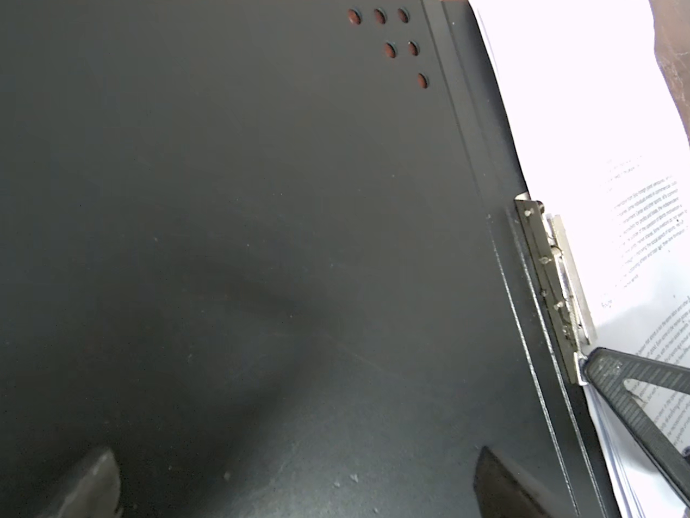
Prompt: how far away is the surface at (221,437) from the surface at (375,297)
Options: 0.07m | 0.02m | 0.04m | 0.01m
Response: 0.07m

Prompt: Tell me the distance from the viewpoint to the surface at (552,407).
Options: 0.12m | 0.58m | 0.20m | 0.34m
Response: 0.20m

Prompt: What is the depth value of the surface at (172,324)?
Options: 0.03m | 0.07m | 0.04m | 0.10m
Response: 0.10m

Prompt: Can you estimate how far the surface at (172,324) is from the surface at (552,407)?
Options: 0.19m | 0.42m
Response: 0.19m

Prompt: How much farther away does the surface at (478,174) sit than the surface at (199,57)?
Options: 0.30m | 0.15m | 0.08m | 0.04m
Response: 0.08m

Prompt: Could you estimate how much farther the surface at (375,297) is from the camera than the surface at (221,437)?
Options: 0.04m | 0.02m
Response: 0.04m

